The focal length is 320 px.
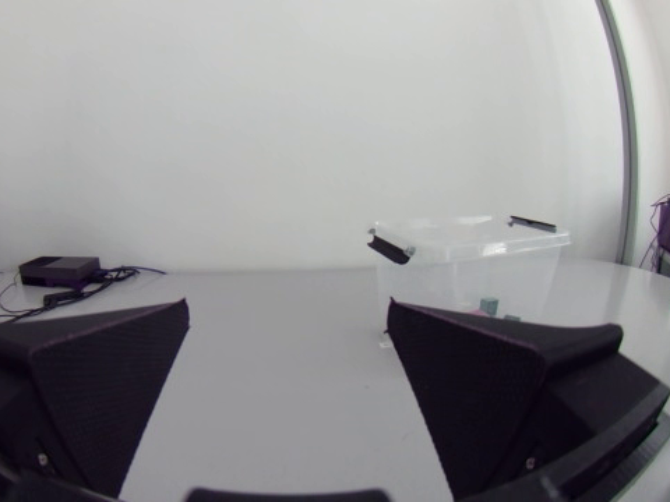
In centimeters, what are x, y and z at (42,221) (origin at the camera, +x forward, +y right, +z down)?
(64.8, -87.3, -7.3)

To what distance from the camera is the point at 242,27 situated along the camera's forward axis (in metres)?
0.630

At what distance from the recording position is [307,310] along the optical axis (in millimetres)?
578

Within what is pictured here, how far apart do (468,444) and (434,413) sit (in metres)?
0.016

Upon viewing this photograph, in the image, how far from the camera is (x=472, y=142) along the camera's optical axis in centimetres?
80.5

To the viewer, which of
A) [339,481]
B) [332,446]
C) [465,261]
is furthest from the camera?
[465,261]

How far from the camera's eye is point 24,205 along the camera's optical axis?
62.1cm

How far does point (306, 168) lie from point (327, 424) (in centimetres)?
59.9

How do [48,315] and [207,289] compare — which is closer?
[48,315]

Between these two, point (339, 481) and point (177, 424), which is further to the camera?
point (177, 424)

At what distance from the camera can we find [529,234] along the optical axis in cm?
46.0

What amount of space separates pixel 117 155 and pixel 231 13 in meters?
0.486

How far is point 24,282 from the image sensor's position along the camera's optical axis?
1.787 ft

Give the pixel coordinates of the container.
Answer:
(466, 239)

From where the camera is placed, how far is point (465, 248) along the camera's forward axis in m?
0.308

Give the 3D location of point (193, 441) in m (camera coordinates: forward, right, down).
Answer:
(0.253, -0.133, 0.196)

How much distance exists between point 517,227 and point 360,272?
1.338ft

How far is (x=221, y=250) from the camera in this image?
2.519 ft
